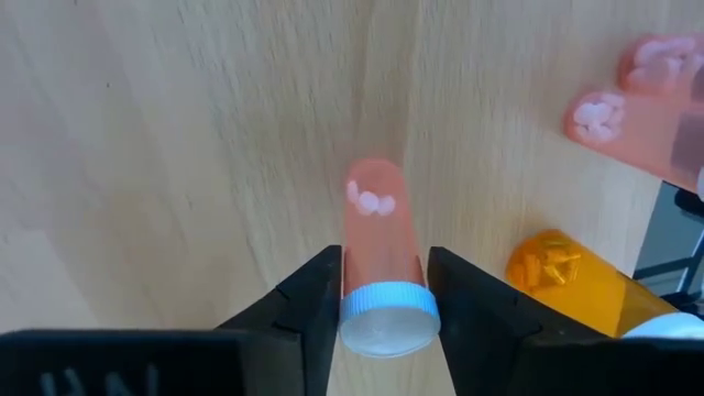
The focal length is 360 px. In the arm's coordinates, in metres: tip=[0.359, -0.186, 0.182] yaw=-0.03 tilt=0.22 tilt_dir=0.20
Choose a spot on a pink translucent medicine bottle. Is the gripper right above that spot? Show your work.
Pink translucent medicine bottle: at (377, 238)
Spot straight below the gripper: (388, 262)
Error right in the picture ≈ -0.002 m
Error up in the picture ≈ 0.006 m
Picture right, in the arm's axes = (cos(yaw), sin(yaw)) = (cos(-0.03), sin(-0.03)) = (1.000, -0.030)
Picture up, in the arm's axes = (-sin(yaw), cos(yaw)) = (0.030, 1.000)
Move = error right × picture right + error up × picture up = -0.002 × (1.000, -0.030) + 0.006 × (0.030, 1.000) = (-0.002, 0.006) m
Target = tip + move = (0.359, -0.186) + (-0.002, 0.006) = (0.357, -0.180) m
Length of the move = √((-0.002)² + 0.006²) = 0.006 m
Lined up (within 0.02 m)? 0.006 < 0.02, so yes
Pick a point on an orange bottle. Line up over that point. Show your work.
Orange bottle: at (572, 279)
Spot straight below the gripper: (388, 262)
Error right in the picture ≈ 0.090 m
Error up in the picture ≈ -0.028 m
Picture right, in the arm's axes = (cos(yaw), sin(yaw)) = (cos(-0.03), sin(-0.03)) = (1.000, -0.030)
Picture up, in the arm's axes = (-sin(yaw), cos(yaw)) = (0.030, 1.000)
Move = error right × picture right + error up × picture up = 0.090 × (1.000, -0.030) + (-0.028) × (0.030, 1.000) = (0.089, -0.031) m
Target = tip + move = (0.359, -0.186) + (0.089, -0.031) = (0.448, -0.217) m
Length of the move = √(0.089² + (-0.031)²) = 0.094 m
Lined up already (within 0.02 m)? 0.094 ≥ 0.02, so no
